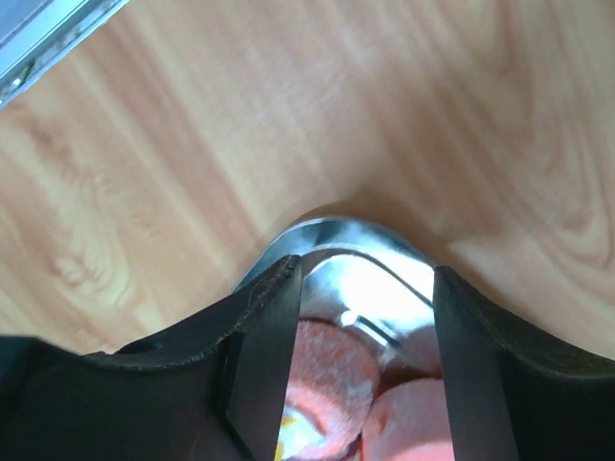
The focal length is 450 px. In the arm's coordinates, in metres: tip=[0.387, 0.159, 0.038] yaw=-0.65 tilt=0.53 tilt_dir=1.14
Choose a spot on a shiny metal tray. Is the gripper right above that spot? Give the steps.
Shiny metal tray: pixel (368, 274)
Spot straight below the gripper: (373, 251)
Gap right in the picture ≈ -0.002 m
Gap up in the picture ≈ -0.012 m
Picture right, in the arm's axes = (cos(yaw), sin(yaw)) = (cos(-0.65), sin(-0.65)) = (0.796, -0.605)
Picture up, in the arm's axes = (-sin(yaw), cos(yaw)) = (0.605, 0.796)
Move = gap right × picture right + gap up × picture up = -0.002 × (0.796, -0.605) + (-0.012) × (0.605, 0.796) = (-0.009, -0.008) m
Target = tip + move = (0.387, 0.159) + (-0.009, -0.008) = (0.378, 0.151) m
Length of the move = √((-0.009)² + (-0.008)²) = 0.012 m
Lined up (within 0.02 m)? 0.012 < 0.02, so yes
